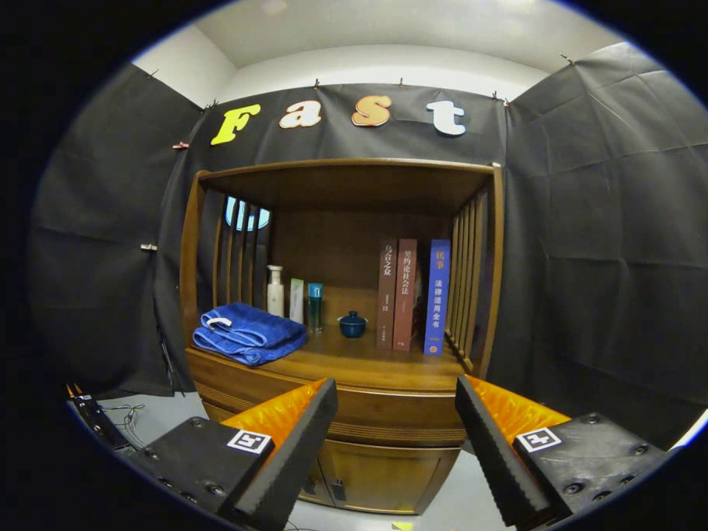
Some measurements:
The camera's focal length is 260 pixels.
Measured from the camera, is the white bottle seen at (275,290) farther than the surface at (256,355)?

yes

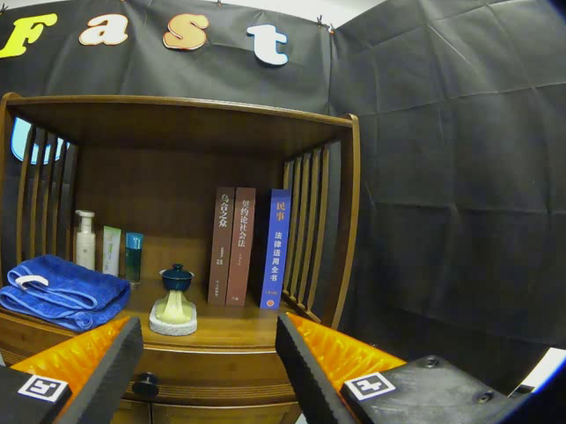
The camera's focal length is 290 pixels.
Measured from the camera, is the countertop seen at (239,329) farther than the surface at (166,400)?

yes

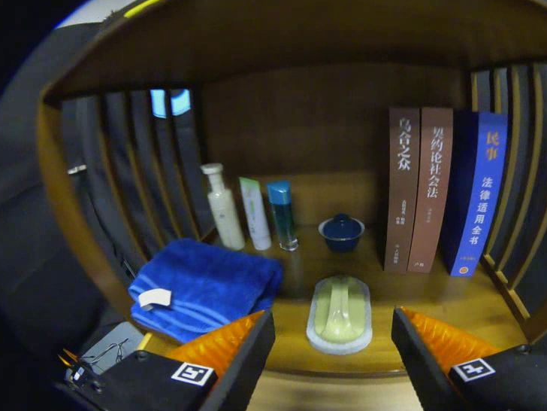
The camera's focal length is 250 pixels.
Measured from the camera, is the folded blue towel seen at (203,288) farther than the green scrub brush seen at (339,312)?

yes

